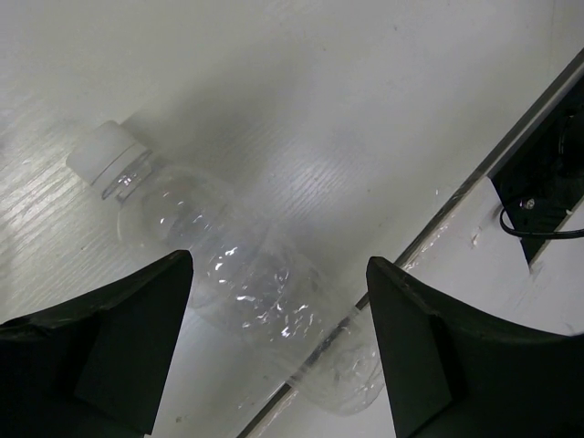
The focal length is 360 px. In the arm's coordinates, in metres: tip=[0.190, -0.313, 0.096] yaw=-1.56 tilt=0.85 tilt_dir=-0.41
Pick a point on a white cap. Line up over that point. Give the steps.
White cap: pixel (102, 155)
Going straight down, the gripper lands at: (226, 233)
Offset right in the picture ≈ -0.067 m
Offset up in the picture ≈ 0.046 m
Picture right, in the arm's axes = (cos(yaw), sin(yaw)) = (cos(-1.56), sin(-1.56)) = (0.011, -1.000)
Picture up, in the arm's axes = (-sin(yaw), cos(yaw)) = (1.000, 0.011)
Move = offset right × picture right + offset up × picture up = -0.067 × (0.011, -1.000) + 0.046 × (1.000, 0.011) = (0.045, 0.068) m
New position = tip + move = (0.190, -0.313) + (0.045, 0.068) = (0.235, -0.245) m
Length of the move = √(0.045² + 0.068²) = 0.082 m
Lined up already (within 0.02 m)? 0.082 ≥ 0.02, so no
